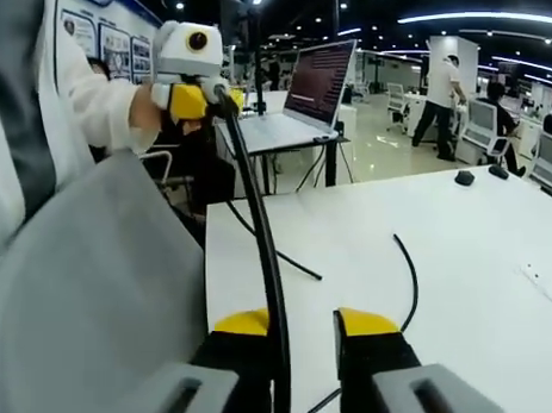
[request] Between point (428, 277) and point (450, 57), which is further from where the shot was taken? Reply in plain English.
[reply] point (450, 57)
[request] Give me the depth of point (324, 274). No need to be exact. Reply in plain English.
[reply] I'd say 16 inches.
[request] what is distance of point (363, 45) to the camera
No need to be exact. Reply in plain English.
[reply] The camera is 180 inches from point (363, 45).
[request] What's the distance between point (397, 186) and point (428, 277)? No need to be exact. Reply in plain English.
[reply] Around 14 inches, point to point.
